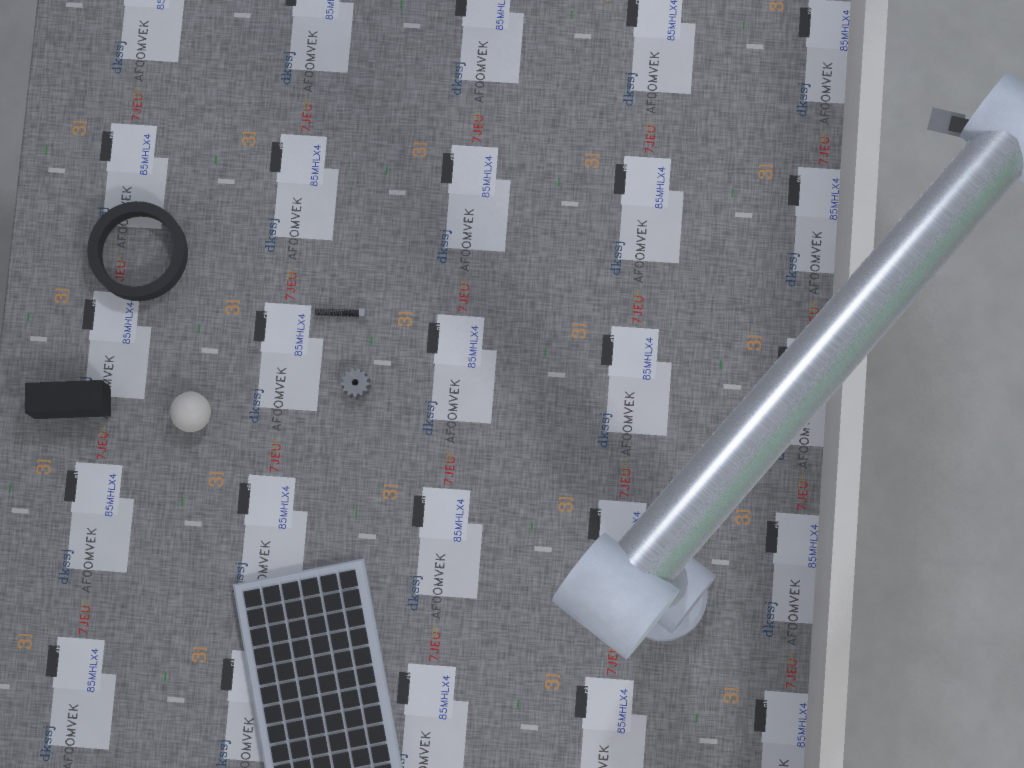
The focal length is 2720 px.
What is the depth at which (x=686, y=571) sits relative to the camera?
7.950ft

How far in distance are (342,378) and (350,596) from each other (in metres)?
0.21

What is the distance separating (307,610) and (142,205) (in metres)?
0.44

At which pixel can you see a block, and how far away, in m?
(68, 399), 2.653 m

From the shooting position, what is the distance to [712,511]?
6.762 feet

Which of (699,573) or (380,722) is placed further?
(380,722)

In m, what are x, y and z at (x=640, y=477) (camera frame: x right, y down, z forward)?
(0.125, 0.091, 2.654)

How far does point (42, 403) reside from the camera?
265.4cm

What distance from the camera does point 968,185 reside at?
216.0 centimetres

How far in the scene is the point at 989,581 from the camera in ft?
10.62

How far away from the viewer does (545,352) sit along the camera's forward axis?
2.68m

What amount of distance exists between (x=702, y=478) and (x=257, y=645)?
0.71m

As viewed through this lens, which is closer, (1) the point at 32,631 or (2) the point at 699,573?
(2) the point at 699,573

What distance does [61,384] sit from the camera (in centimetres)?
265.6

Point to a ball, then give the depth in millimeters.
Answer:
(190, 411), 2648 millimeters

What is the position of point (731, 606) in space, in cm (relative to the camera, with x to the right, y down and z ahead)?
(21.2, 21.5, 262.9)

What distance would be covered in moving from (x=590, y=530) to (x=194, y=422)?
1.313 ft

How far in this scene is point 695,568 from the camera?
2.43 metres
